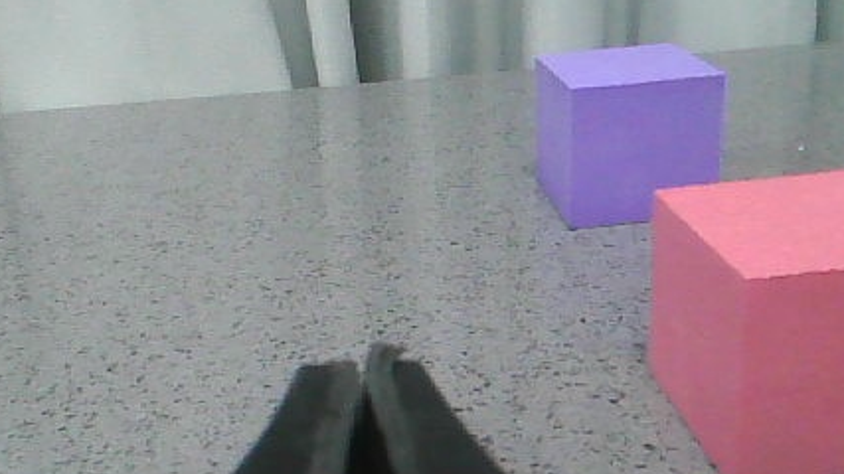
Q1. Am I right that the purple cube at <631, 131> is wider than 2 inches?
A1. Yes

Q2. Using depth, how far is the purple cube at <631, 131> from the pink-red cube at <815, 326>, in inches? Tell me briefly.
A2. Close to 6.5 inches.

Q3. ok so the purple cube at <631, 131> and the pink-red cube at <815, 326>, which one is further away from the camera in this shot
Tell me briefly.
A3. Farther: the purple cube

